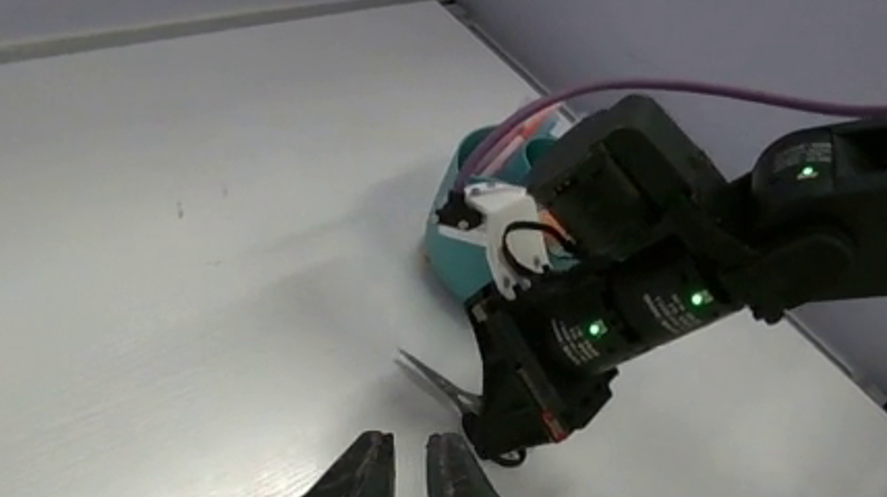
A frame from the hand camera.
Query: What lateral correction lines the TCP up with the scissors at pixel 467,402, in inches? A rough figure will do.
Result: 1in right, approximately.
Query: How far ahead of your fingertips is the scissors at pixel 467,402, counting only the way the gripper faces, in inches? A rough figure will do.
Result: The scissors at pixel 467,402 is 10in ahead.
